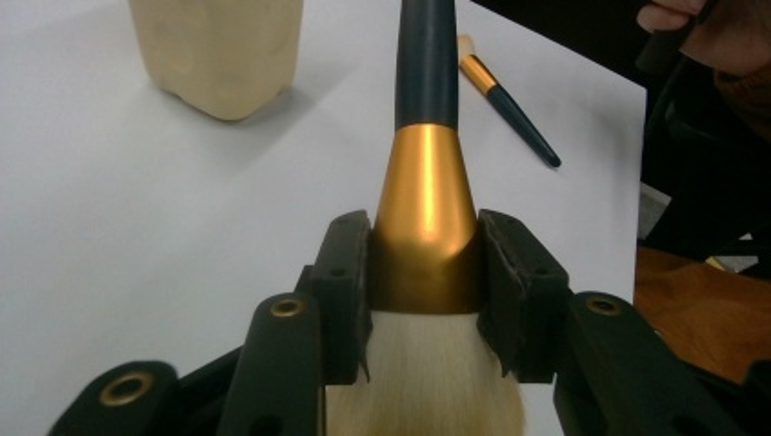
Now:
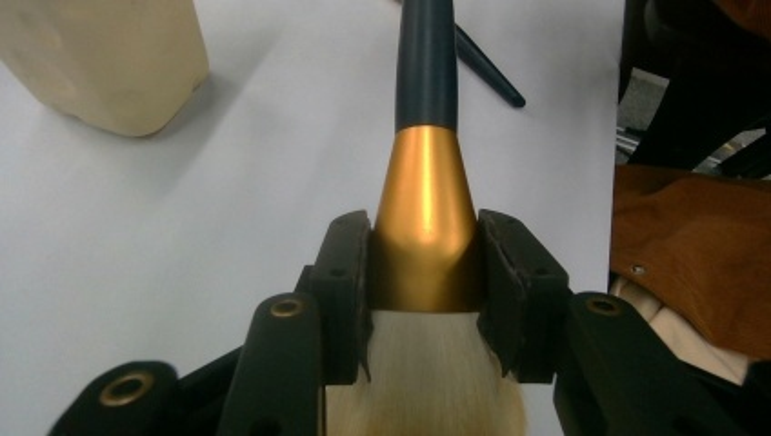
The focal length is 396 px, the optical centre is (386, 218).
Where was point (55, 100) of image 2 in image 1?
[165, 76]
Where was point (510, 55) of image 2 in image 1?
[548, 125]
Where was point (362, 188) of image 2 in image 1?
hidden
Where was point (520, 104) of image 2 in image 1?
[557, 164]
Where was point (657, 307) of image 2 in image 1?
hidden
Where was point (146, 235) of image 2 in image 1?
[216, 201]
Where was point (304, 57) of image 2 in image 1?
[372, 90]
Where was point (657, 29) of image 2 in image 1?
[678, 127]
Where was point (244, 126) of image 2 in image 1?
[315, 132]
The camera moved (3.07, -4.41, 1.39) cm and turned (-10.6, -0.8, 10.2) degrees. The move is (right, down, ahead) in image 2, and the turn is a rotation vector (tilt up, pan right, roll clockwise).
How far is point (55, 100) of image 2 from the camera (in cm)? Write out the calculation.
In image 1: (165, 76)
Lens distortion: small
Without the rotation = (165, 76) rotated by (10.6, 0.8, -10.2) degrees = (125, 34)
Parallax in x = 125 - 55 = 70 px
Pixels from centre = 125 - 386 = -261 px
Depth = (focal length · move right - pixels from centre · move ahead) / parallax = (396 · 3.07 - (-261) · 1.39) / 70 = (1215.72 - (-362.79)) / 70 = 1578.51 / 70 = 22.6 cm
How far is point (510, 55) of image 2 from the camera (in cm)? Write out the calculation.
In image 1: (548, 125)
Lens distortion: small
Without the rotation = (548, 125) rotated by (10.6, 0.8, -10.2) degrees = (539, 12)
Parallax in y = 12 - 55 = -43 px
Pixels from centre = 12 - 218 = -206 px
Depth = (focal length · move down - pixels from centre · move ahead) / parallax = (396 · (-4.41) - (-206) · 1.39) / (-43) = (-1746.36 - (-286.34)) / (-43) = -1460.02 / (-43) = 34.0 cm
